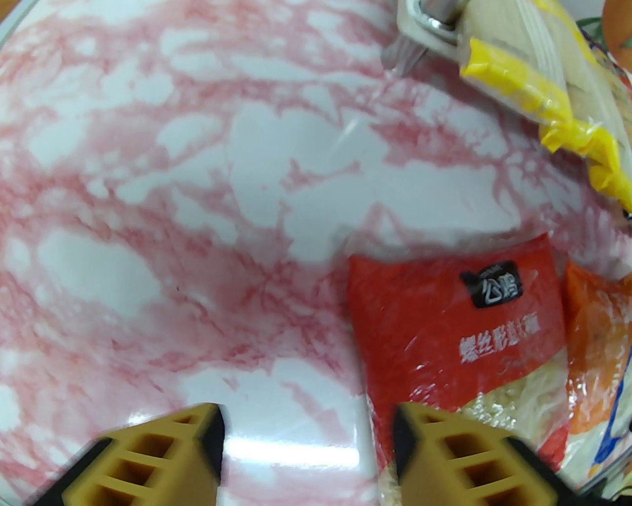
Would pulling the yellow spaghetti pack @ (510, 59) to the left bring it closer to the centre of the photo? yes
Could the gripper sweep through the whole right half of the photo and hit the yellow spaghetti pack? yes
